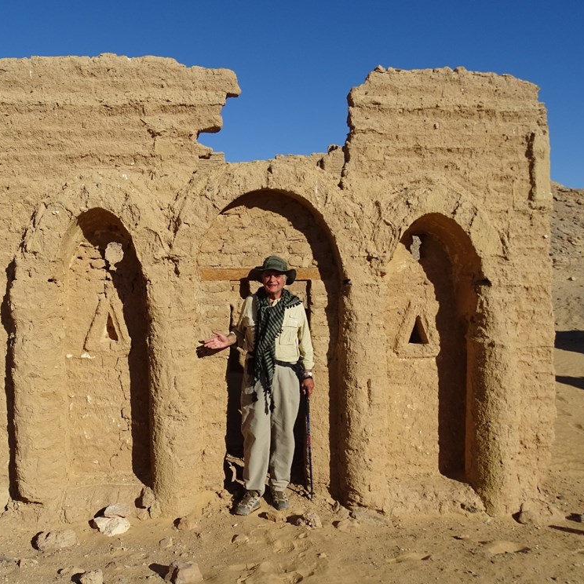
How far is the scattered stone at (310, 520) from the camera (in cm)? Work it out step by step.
Edges: (296, 519), (322, 525)
Actual span ≈ 22.1 cm
Span in pixels = √((322 − 296)² + (525 − 519)²) = 27 px
Focal length ≈ 520 px
Distance = focal length × actual span ÷ span in pixels = 520 × 22.1 ÷ 27 = 425.6 cm
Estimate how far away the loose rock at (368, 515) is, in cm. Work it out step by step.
Edges: (350, 515), (390, 521)
Actual span ≈ 33.9 cm
Span in pixels = √((390 − 350)² + (521 − 515)²) = 40 px
Distance = focal length × actual span ÷ span in pixels = 520 × 33.9 ÷ 40 = 440.7 cm
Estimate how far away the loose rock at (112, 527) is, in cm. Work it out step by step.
Edges: (94, 524), (130, 523)
Actual span ≈ 29.5 cm
Span in pixels = √((130 − 94)² + (524 − 523)²) = 36 px
Distance = focal length × actual span ÷ span in pixels = 520 × 29.5 ÷ 36 = 426.1 cm
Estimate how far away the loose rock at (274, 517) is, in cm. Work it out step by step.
Edges: (261, 512), (286, 520)
Actual span ≈ 22.4 cm
Span in pixels = √((286 − 261)² + (520 − 512)²) = 26 px
Distance = focal length × actual span ÷ span in pixels = 520 × 22.4 ÷ 26 = 448.0 cm
